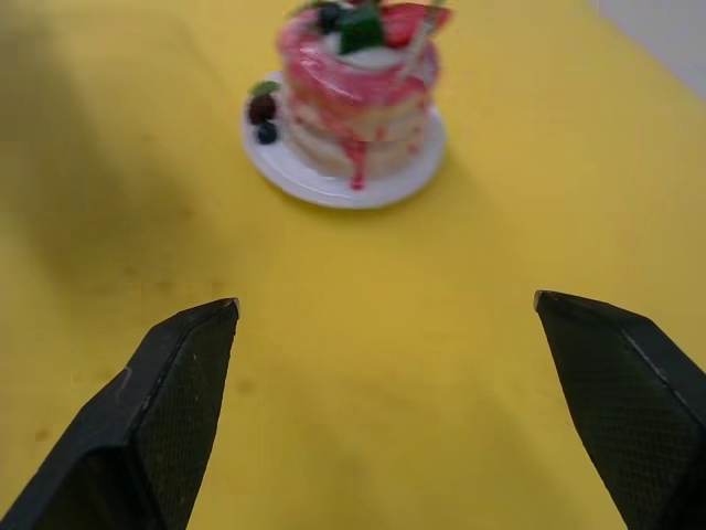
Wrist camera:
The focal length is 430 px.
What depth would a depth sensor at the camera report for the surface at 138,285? 21.4 cm
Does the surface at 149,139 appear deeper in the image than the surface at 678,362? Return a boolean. True
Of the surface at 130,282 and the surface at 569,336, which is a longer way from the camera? The surface at 130,282
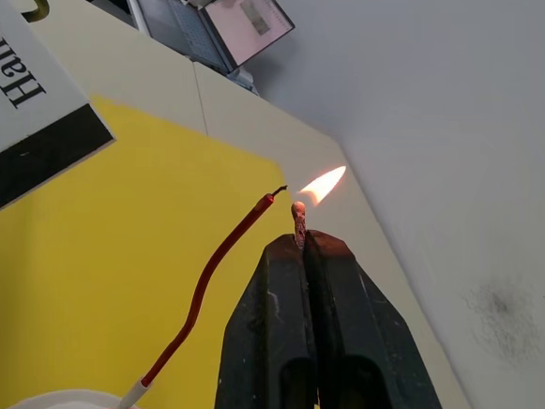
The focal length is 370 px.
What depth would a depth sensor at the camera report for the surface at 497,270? 55.6 cm
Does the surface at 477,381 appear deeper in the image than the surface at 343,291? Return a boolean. True
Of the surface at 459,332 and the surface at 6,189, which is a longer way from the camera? The surface at 459,332
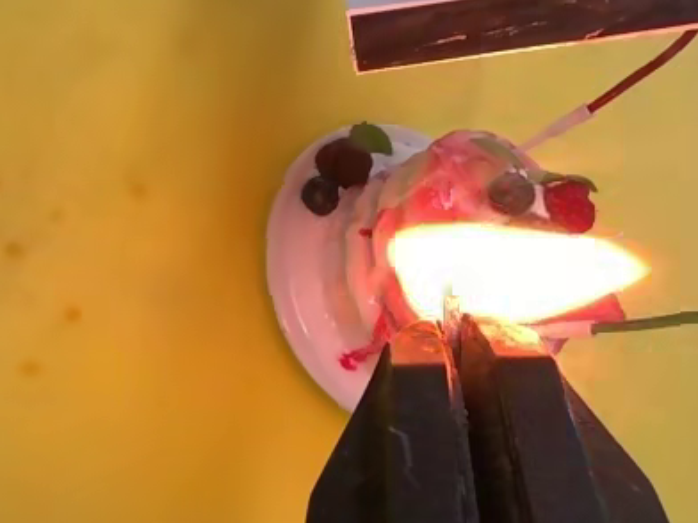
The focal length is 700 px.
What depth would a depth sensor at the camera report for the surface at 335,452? 7.2 cm
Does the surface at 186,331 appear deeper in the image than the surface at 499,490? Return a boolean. True
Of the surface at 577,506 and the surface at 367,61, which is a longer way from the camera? The surface at 367,61
